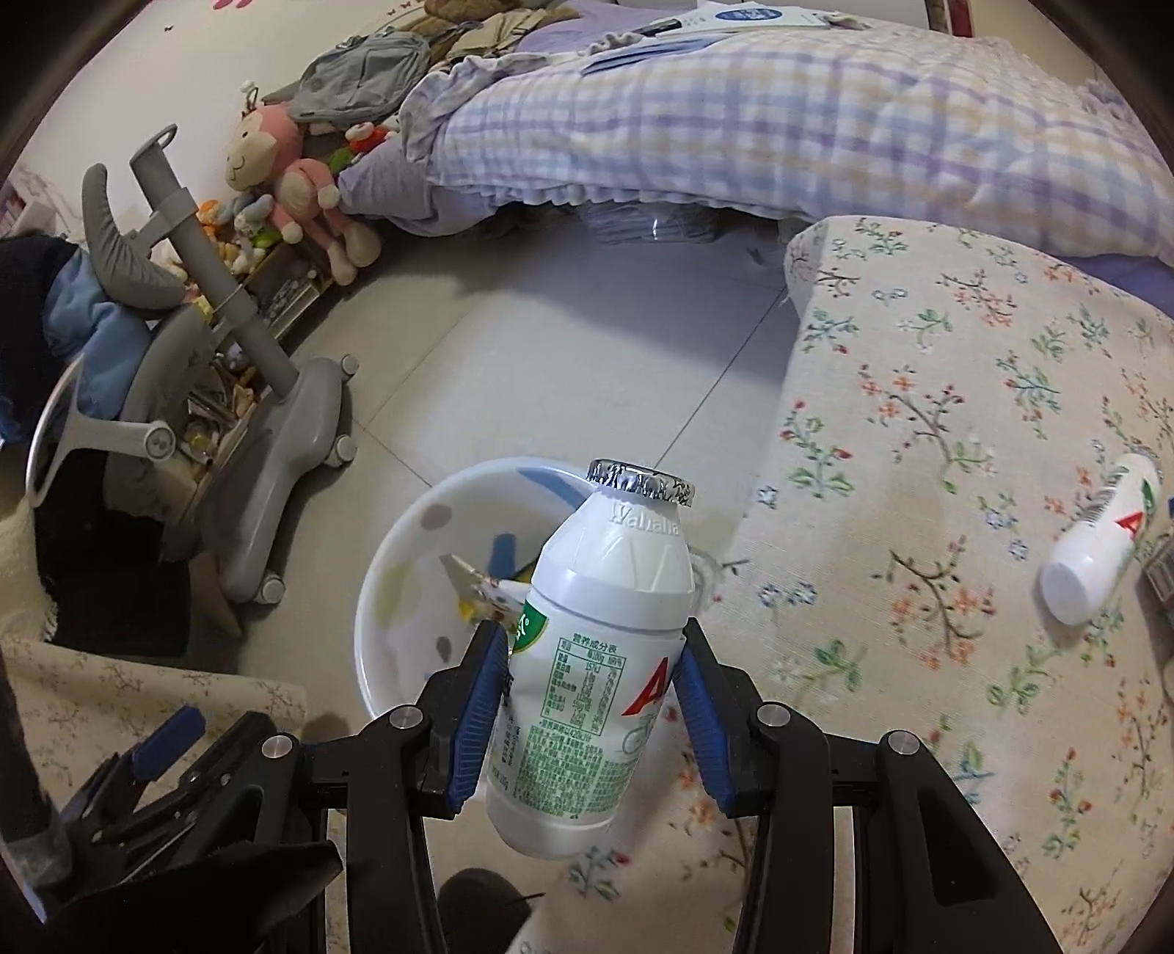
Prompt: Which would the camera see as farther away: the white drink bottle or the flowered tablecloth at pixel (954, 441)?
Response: The flowered tablecloth.

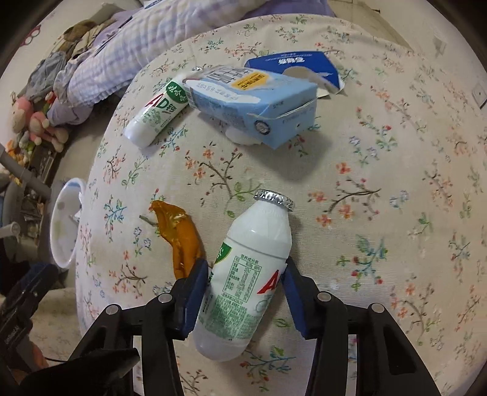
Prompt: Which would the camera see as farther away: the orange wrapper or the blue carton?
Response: The orange wrapper.

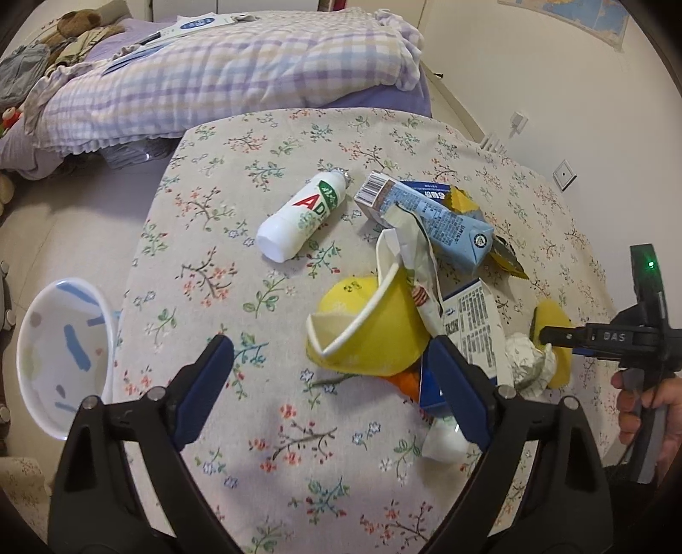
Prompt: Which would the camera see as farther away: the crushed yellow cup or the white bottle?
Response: The white bottle.

